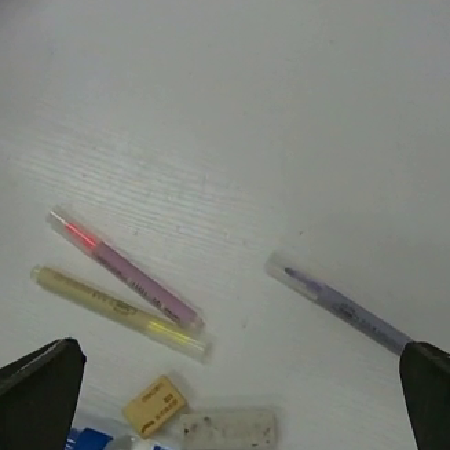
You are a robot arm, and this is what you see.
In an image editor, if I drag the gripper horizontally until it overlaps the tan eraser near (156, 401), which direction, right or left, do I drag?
Left
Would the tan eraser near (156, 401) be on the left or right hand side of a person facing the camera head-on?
Right
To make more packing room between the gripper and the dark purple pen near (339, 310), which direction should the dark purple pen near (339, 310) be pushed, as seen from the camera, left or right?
Right
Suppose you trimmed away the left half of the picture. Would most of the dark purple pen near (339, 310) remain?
Yes
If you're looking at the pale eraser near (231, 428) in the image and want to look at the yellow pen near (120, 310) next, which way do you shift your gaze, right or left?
Left
